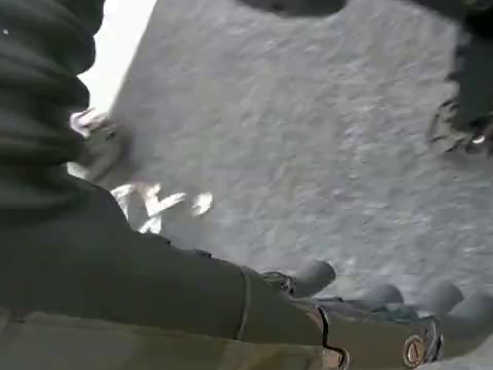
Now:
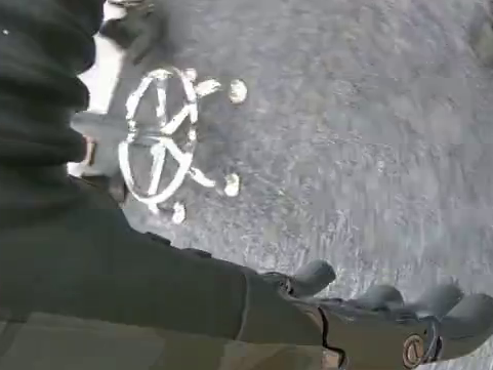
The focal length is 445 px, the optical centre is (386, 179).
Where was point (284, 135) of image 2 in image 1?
[250, 243]
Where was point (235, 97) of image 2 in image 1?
[199, 209]
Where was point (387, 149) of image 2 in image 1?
[357, 245]
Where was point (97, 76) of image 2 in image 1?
hidden
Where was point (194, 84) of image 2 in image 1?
[158, 197]
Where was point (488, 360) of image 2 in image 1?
out of view
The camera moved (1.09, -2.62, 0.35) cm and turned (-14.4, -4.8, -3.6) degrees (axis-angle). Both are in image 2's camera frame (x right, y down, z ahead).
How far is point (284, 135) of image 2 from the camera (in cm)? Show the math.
In image 1: (250, 243)
Lens distortion: small
Corrected for the turn = (250, 243) rotated by (14.4, 4.8, 3.6) degrees = (290, 123)
Parallax in y = 123 - 135 = -12 px
Pixels from centre = 123 - 179 = -56 px
Depth = (focal length * move down - pixels from centre * move ahead) / parallax = (445 * (-2.62) - (-56) * 0.35) / (-12) = (-1165.9 - (-19.6)) / (-12) = -1146.3 / (-12) = 95.5 cm
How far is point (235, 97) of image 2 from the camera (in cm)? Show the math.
In image 1: (199, 209)
Lens distortion: small
Corrected for the turn = (199, 209) rotated by (14.4, 4.8, 3.6) degrees = (241, 86)
Parallax in y = 86 - 97 = -11 px
Pixels from centre = 86 - 179 = -93 px
Depth = (focal length * move down - pixels from centre * move ahead) / parallax = (445 * (-2.62) - (-93) * 0.35) / (-11) = (-1165.9 - (-32.55)) / (-11) = -1133.35 / (-11) = 103.0 cm
